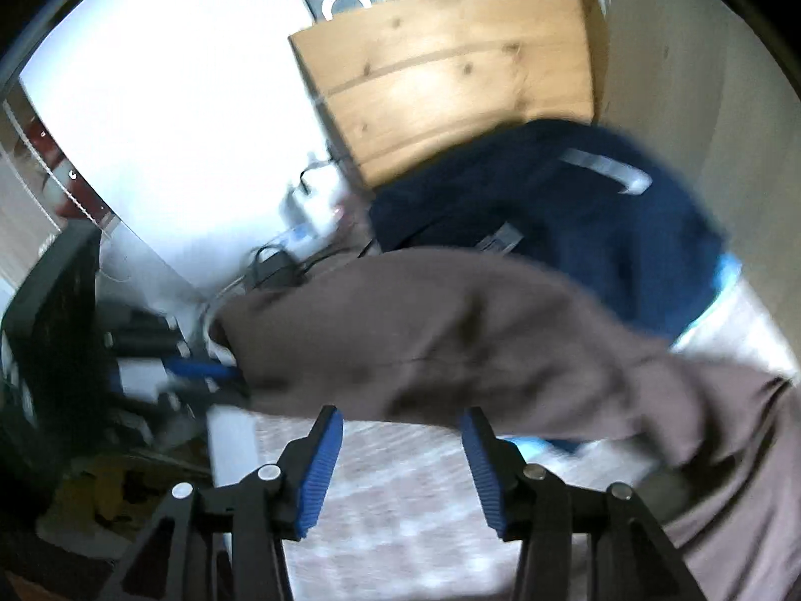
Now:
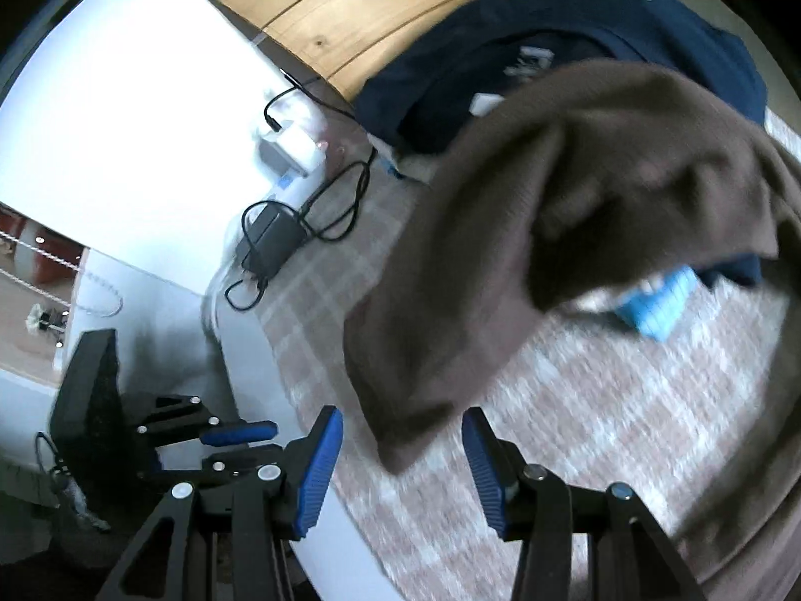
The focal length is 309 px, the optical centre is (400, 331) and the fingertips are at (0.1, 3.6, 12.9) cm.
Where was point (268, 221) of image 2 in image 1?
[276, 268]
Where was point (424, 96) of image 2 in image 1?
[421, 231]
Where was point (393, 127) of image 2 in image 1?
[389, 247]
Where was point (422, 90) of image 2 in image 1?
[422, 224]
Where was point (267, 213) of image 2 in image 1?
[277, 259]
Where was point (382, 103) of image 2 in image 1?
[391, 215]
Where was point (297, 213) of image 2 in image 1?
[299, 265]
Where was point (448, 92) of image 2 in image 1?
[437, 237]
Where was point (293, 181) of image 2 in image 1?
[305, 237]
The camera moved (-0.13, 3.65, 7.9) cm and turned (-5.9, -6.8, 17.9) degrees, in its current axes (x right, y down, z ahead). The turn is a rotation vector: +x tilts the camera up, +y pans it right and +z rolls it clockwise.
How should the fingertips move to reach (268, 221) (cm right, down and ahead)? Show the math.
Same point in image 1: (276, 268)
Lens distortion: too large to triangulate
Estimated depth: about 25.2 cm
Right of the camera: about -12.1 cm
Down from the camera: about -10.1 cm
Offset = (right, down, depth) - fingertips = (-12.1, -10.1, 25.2) - (0.1, 3.6, 12.9) = (-12.2, -13.7, 12.3) cm
If I closed now, would that point be between the fingertips? no
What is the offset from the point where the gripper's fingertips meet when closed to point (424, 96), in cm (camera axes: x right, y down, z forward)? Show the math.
Same point in image 1: (421, 231)
Lens distortion: too large to triangulate
Estimated depth: about 15.0 cm
Right of the camera: about 1.5 cm
Down from the camera: about -14.5 cm
Offset = (right, down, depth) - fingertips = (1.5, -14.5, 15.0) - (0.1, 3.6, 12.9) = (1.4, -18.1, 2.1) cm
If I closed now, would that point be between the fingertips? no
